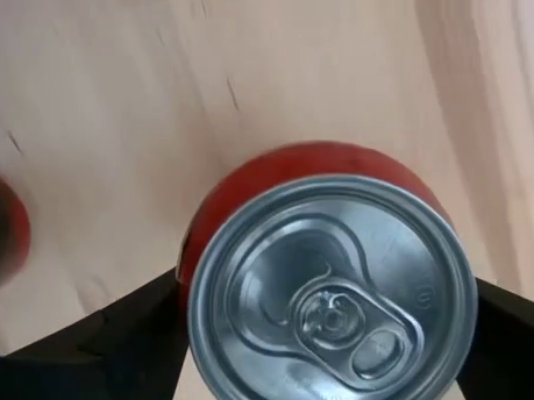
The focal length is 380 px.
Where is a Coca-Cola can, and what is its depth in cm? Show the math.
Position in the image: (325, 277)
Edge pixels: (178, 279), (474, 279)
Apparent span = 474 − 178 = 296 px
True span ≈ 6.0 cm
Depth = focal length × true span / apparent span = 380 × 6.0 / 296 = 7.7 cm
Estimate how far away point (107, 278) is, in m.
0.184
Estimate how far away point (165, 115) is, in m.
0.173
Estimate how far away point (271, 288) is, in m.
0.071
